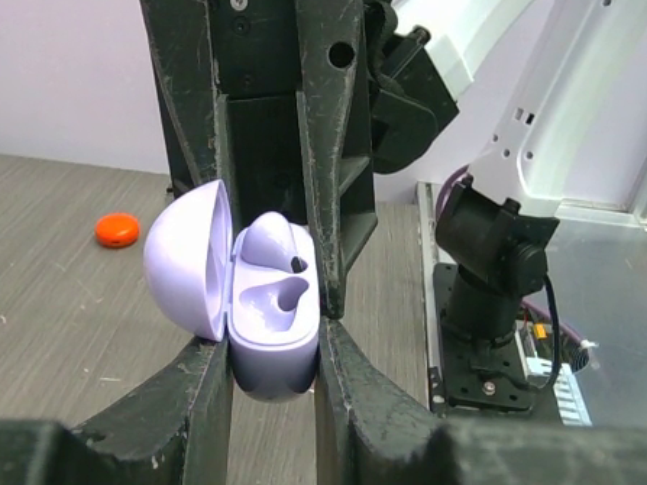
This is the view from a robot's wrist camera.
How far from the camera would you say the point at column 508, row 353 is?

0.520 metres, roughly.

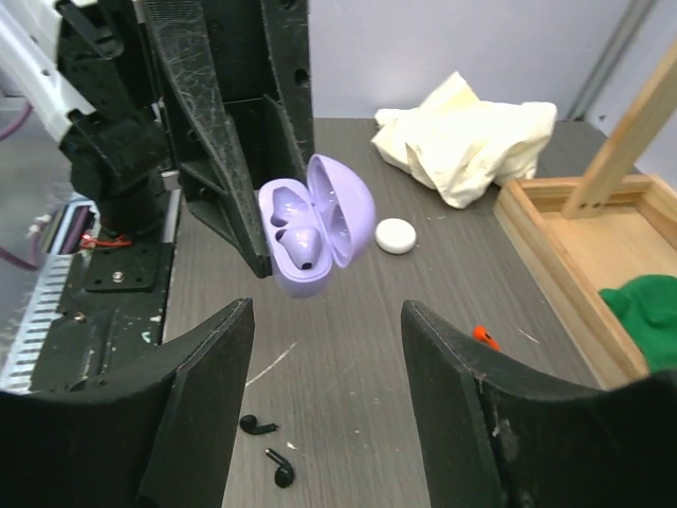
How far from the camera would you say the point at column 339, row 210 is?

0.148 metres, roughly.

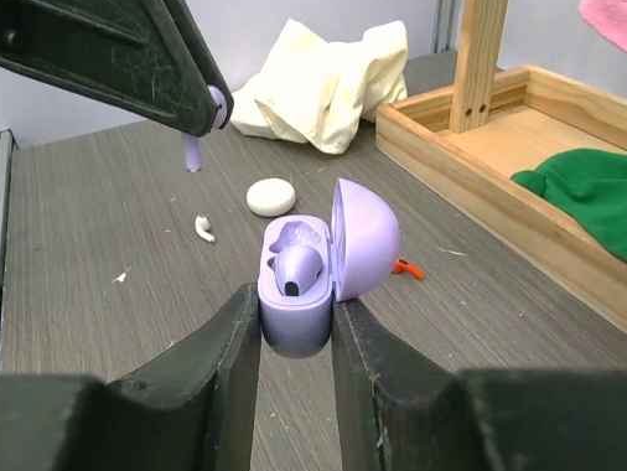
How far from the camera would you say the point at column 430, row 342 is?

0.355 metres, roughly.

